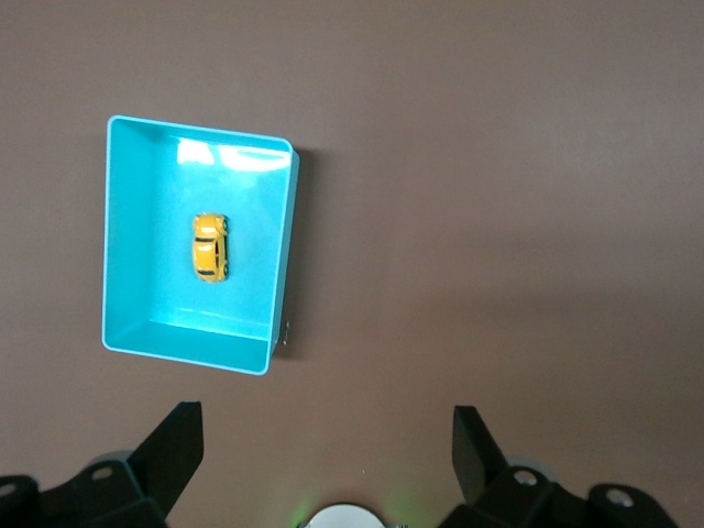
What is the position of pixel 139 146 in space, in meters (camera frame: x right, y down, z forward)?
(-0.310, -0.175, 0.606)

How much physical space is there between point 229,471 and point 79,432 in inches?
10.74

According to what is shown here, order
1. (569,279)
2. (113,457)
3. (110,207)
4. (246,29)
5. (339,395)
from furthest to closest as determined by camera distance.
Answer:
(339,395) → (569,279) → (246,29) → (110,207) → (113,457)

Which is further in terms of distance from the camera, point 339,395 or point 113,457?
point 339,395

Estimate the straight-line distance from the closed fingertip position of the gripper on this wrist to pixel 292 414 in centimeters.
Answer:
58.7

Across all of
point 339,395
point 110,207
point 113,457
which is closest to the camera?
point 113,457

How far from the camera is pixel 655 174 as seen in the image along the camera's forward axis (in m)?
0.611

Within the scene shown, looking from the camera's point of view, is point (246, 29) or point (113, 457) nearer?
point (113, 457)

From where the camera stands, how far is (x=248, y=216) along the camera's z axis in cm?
65.8

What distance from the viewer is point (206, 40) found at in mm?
611

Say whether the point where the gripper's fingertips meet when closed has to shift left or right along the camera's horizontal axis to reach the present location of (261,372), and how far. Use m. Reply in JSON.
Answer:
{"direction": "left", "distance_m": 0.119}

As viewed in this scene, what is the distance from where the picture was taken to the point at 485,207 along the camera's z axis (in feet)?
2.078

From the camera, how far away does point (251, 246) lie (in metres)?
0.666

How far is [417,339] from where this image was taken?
0.678 meters

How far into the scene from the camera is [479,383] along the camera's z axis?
686 millimetres

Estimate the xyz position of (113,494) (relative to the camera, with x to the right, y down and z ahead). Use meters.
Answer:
(-0.056, 0.052, 0.098)

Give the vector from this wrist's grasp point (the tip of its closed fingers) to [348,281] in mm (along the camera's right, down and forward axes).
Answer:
(-1, -43, 502)

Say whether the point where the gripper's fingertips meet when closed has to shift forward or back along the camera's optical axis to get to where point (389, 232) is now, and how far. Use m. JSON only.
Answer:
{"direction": "forward", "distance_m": 0.484}

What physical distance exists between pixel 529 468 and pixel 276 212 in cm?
58.6

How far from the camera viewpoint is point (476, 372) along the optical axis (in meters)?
0.683

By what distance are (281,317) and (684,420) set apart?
66.7cm

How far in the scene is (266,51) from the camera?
609 millimetres

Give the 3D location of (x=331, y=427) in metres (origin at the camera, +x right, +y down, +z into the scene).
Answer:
(-0.040, 0.267, 0.715)

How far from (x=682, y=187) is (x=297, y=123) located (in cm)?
56.8

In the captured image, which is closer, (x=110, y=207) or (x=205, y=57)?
(x=110, y=207)

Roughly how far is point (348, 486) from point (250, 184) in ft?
1.753

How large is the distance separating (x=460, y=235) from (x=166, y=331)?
1.588 ft
